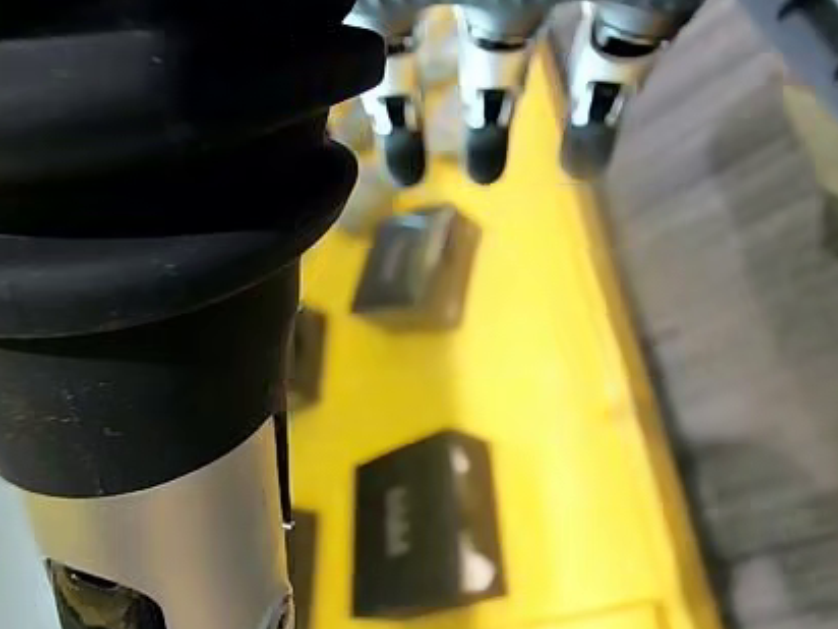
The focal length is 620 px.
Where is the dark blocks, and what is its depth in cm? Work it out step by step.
Location: (422, 526)
Edges: (355, 531), (497, 515)
Size in the image = √((497 − 355)² + (531 − 515)²) = 143 px
True size ≈ 11.7 cm
Depth = focal length × true size ÷ size in the image = 620 × 11.7 ÷ 143 = 50.7 cm
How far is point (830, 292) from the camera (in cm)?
58.3
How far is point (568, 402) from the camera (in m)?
0.482
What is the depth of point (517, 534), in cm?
46.4
